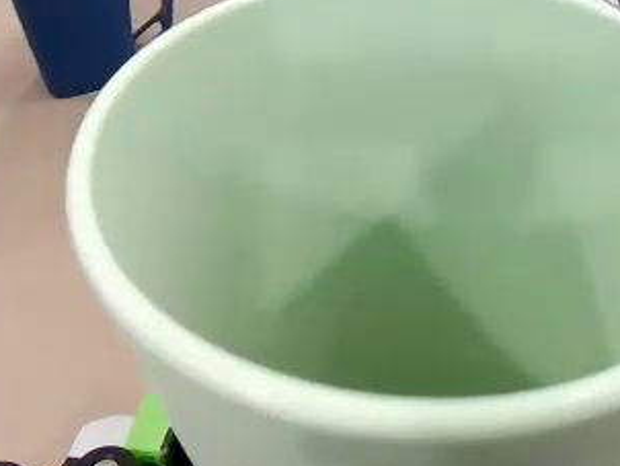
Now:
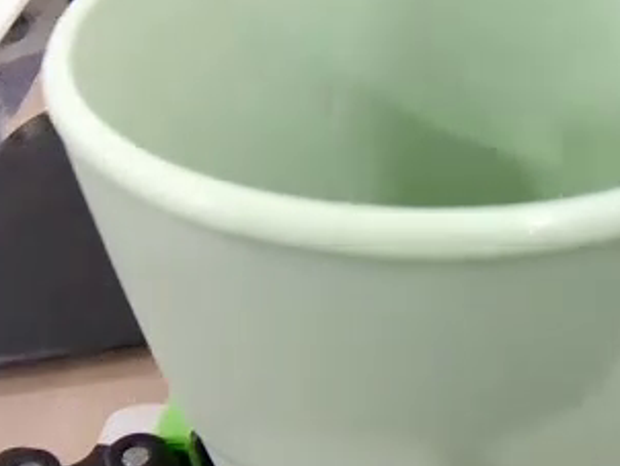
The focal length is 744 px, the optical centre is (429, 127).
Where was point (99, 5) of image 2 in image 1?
moved
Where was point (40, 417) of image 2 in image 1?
out of view
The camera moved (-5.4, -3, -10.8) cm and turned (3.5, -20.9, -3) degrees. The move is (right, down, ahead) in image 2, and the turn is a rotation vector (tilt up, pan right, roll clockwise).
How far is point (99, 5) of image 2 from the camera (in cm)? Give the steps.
Match in image 1: it moved, so can't triangulate
Estimated depth ≈ 8.6 cm
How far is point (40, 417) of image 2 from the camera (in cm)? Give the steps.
Match in image 1: out of view, so can't triangulate
Estimated depth ≈ 36.8 cm
